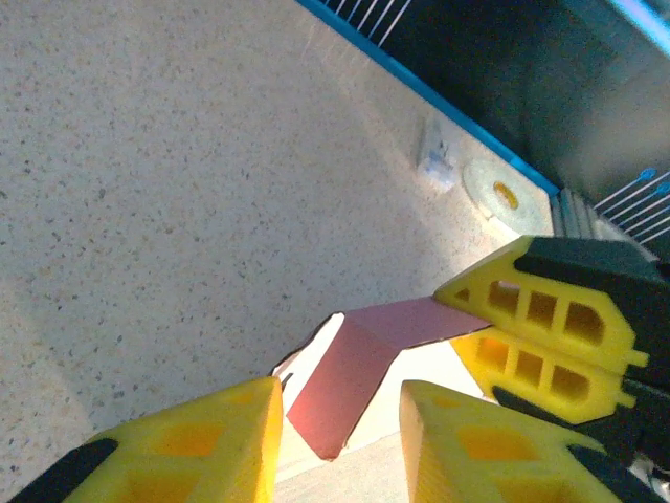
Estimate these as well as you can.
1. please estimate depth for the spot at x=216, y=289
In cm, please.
~25.0 centimeters
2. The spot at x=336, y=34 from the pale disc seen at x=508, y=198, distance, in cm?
~30.2 centimeters
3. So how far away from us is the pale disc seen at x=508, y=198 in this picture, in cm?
~49.9 centimeters
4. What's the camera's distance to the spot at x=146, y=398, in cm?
~20.0 centimeters
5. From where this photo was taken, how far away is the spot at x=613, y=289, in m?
~0.102 meters
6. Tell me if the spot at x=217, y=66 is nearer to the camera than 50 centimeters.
yes
